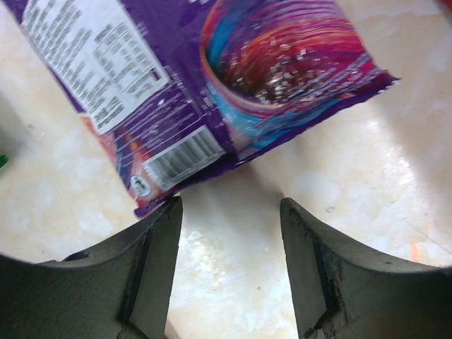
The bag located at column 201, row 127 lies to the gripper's left.
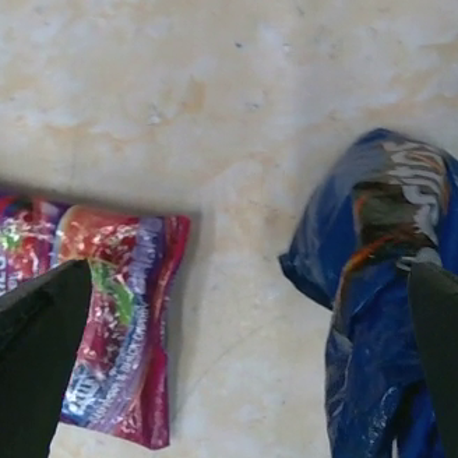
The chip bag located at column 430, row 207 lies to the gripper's right.
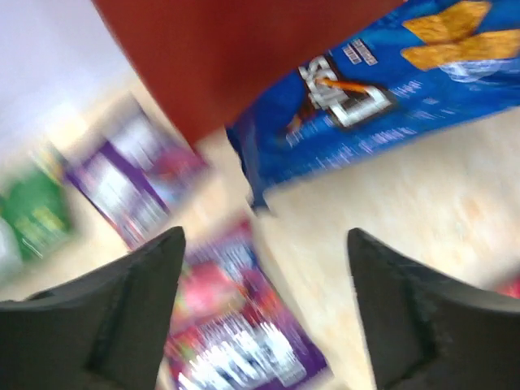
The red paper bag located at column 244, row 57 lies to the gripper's left.
